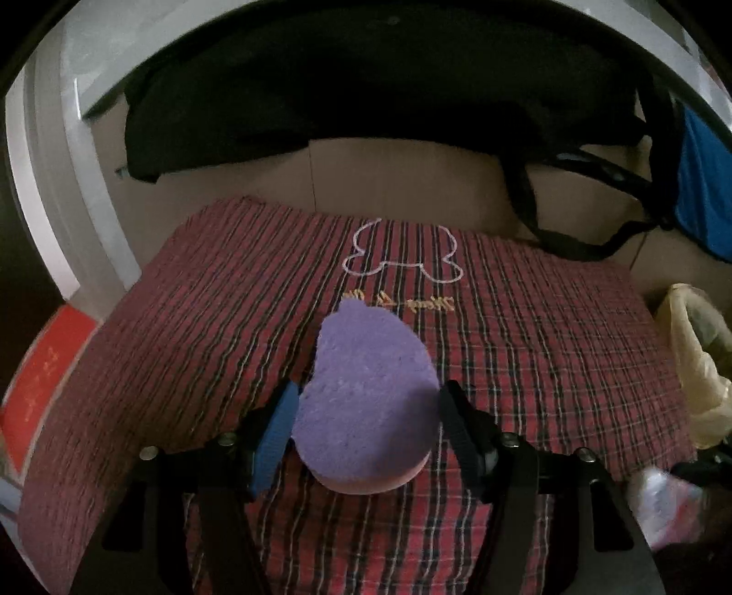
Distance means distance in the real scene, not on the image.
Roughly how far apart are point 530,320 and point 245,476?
214 millimetres

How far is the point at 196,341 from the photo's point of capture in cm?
18.9

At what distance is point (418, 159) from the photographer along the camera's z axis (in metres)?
0.259

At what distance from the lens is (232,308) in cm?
21.3

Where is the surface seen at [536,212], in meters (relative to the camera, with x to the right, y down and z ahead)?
(0.185, -0.105, 0.254)

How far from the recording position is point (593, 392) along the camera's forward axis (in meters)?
0.144

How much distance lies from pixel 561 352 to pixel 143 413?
0.305m

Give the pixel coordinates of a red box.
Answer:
(41, 380)

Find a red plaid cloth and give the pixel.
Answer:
(525, 347)

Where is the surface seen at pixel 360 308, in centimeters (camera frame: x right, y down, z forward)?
(-0.4, -0.1, 16.2)

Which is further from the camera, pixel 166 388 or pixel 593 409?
pixel 166 388

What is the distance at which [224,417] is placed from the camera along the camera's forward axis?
0.477 ft

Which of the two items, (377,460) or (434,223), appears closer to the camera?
(377,460)

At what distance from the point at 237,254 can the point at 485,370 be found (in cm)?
25.1

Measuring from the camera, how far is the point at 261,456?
0.236 feet

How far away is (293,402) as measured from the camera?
110 mm

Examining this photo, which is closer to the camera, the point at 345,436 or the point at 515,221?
the point at 345,436

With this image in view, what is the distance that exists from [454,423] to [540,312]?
15.9 centimetres

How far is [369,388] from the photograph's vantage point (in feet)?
0.410
